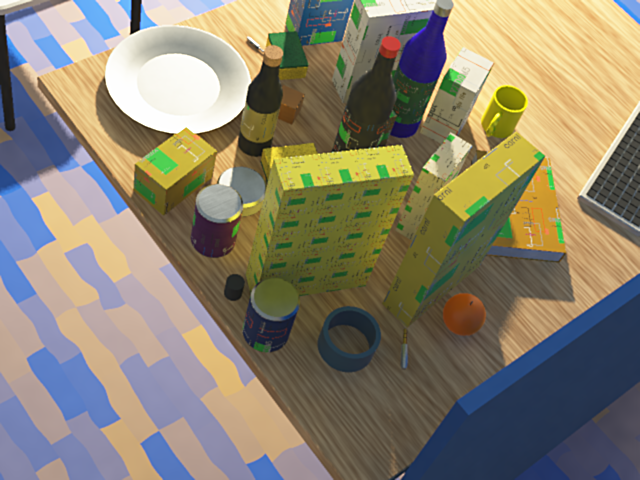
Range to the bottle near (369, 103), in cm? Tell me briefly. 161 cm or so.
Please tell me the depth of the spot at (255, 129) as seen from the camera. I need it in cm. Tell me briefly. 170 cm or so.
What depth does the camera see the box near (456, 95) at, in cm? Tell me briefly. Its depth is about 175 cm.
